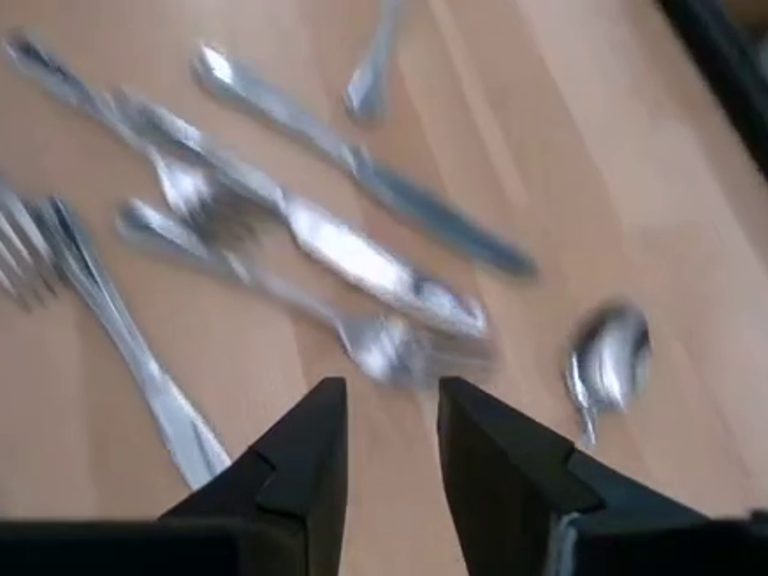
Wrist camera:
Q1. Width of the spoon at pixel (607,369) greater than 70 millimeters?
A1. Nope

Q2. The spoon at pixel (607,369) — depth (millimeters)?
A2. Approx. 270 millimeters

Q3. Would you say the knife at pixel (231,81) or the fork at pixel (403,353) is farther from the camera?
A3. The knife

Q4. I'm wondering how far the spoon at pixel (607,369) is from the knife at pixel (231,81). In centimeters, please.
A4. Approx. 24.4 centimeters

